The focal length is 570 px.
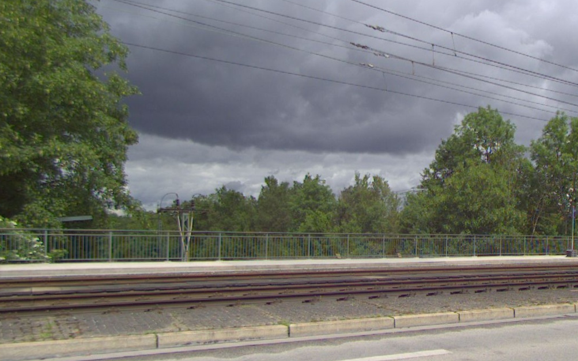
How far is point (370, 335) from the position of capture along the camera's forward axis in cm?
815

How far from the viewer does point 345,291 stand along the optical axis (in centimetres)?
1176

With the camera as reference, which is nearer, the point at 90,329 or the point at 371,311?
the point at 90,329

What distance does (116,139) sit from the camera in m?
29.2

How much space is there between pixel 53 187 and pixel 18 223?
2790mm

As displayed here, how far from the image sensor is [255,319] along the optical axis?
8.60 metres

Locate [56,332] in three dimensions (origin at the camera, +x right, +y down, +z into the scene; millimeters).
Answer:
(-2895, 1878, 7720)

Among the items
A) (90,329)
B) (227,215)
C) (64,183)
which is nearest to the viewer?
(90,329)

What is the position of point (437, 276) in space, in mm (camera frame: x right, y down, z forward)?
(3937, 2435, 14593)

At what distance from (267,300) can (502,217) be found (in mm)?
27989

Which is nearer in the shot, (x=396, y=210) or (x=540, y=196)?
(x=540, y=196)

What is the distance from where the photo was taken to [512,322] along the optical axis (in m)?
8.93

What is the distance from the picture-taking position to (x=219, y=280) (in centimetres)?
1314

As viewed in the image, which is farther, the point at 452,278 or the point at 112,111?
the point at 112,111

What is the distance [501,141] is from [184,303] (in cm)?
3749

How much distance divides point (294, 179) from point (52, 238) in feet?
155

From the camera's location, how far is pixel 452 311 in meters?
9.52

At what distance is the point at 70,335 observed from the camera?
293 inches

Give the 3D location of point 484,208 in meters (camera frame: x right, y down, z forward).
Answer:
(11.79, 1.51, 32.97)

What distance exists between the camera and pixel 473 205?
119ft

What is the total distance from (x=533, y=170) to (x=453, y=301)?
102ft

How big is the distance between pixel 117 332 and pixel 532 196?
3604 cm

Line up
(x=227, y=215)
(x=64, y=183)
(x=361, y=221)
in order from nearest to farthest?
(x=64, y=183) → (x=361, y=221) → (x=227, y=215)
